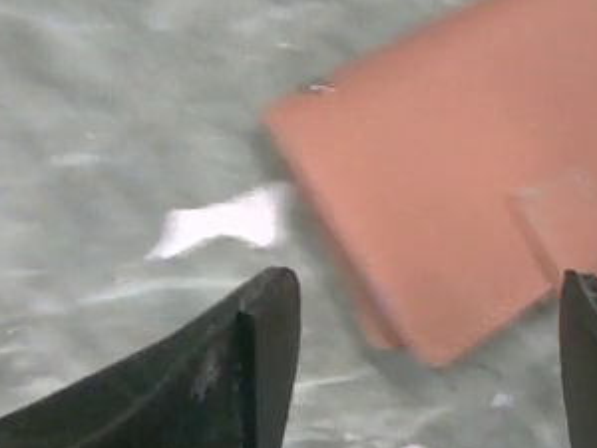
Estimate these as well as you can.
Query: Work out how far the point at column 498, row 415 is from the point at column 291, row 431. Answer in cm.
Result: approximately 5.8 centimetres
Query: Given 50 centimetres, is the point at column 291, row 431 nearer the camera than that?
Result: yes
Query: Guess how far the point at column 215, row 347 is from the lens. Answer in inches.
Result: approximately 4.3 inches
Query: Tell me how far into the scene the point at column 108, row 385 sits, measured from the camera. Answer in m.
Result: approximately 0.101 metres
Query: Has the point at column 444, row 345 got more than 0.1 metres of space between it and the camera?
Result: yes
